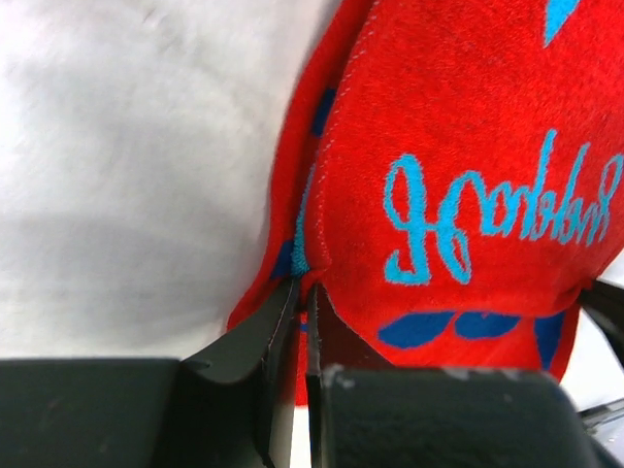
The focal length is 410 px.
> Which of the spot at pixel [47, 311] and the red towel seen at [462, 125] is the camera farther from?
red towel seen at [462, 125]
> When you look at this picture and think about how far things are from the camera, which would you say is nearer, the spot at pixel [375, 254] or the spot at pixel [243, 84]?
spot at pixel [243, 84]
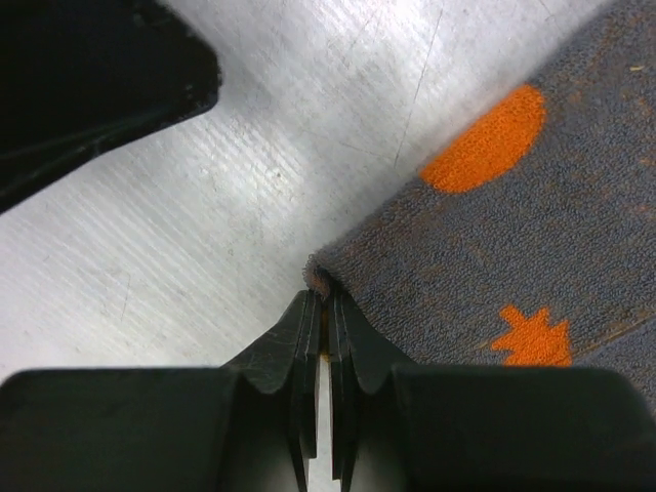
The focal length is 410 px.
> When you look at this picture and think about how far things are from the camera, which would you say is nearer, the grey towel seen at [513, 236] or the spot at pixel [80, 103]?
spot at pixel [80, 103]
